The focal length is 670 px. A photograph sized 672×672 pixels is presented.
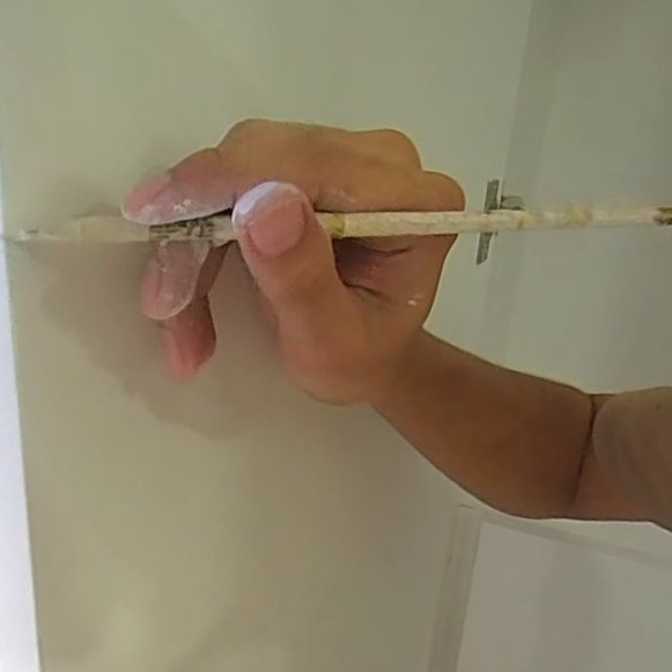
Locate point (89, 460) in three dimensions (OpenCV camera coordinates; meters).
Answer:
(-0.072, 0.036, 0.188)

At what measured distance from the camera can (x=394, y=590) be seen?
0.77 meters

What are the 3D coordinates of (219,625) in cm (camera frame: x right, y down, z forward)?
(-5.0, 11.9, 27.0)

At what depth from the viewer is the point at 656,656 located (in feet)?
2.72

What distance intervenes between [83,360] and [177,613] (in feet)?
0.39

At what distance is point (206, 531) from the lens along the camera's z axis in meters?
0.25

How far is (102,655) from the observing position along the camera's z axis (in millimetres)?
210

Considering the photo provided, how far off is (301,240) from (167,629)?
0.17 metres

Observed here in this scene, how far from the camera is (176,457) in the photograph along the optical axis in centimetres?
22.5

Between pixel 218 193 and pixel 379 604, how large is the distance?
2.280 feet

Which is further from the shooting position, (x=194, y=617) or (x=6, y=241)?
(x=194, y=617)

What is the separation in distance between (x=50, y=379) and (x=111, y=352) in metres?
0.02

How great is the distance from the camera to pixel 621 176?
115.6cm

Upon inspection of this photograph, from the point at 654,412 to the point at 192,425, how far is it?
25.6 centimetres

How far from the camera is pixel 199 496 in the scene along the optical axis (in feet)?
0.80

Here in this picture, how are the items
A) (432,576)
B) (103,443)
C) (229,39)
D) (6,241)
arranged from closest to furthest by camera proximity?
1. (6,241)
2. (103,443)
3. (229,39)
4. (432,576)

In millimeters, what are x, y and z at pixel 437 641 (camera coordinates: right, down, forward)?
(114, 364, 799)

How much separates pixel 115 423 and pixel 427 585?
675 millimetres

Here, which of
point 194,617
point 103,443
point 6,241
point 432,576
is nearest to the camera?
point 6,241

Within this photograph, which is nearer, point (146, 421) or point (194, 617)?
point (146, 421)

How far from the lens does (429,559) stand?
0.79 metres

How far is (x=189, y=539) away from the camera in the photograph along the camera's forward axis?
0.24m

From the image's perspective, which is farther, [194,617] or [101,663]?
[194,617]
